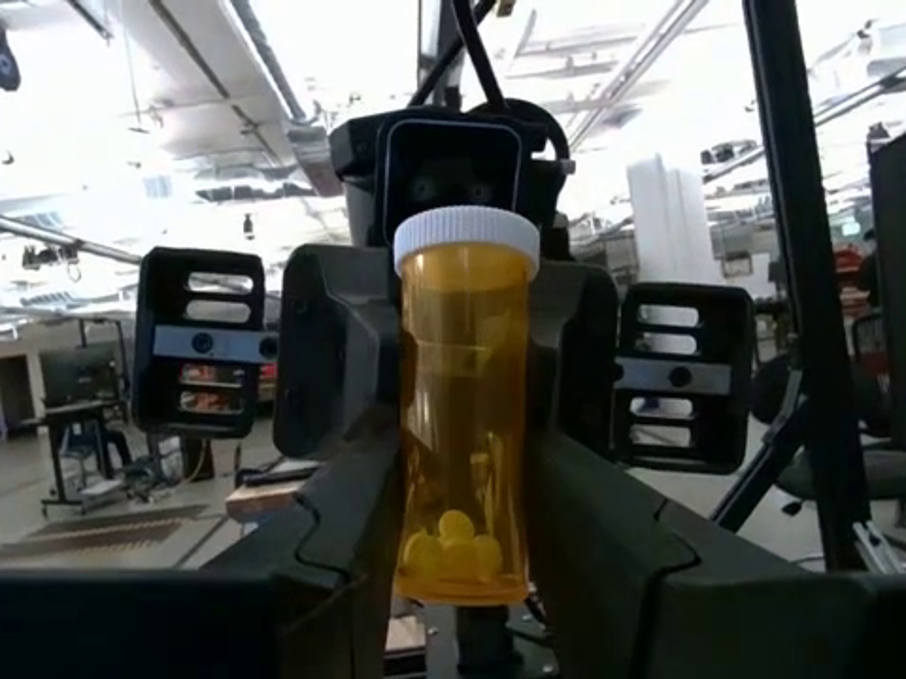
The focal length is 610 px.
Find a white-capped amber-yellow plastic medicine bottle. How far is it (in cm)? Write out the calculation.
Pixel: (467, 248)
Endpoints: (467, 206), (467, 604)
Apparent size = 604 − 206 = 398 px
True size ≈ 6.1 cm
Depth = focal length × true size / apparent size = 610 × 6.1 / 398 = 9.3 cm
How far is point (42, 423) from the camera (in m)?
5.068
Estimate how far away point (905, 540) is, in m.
2.603
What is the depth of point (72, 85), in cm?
367.5
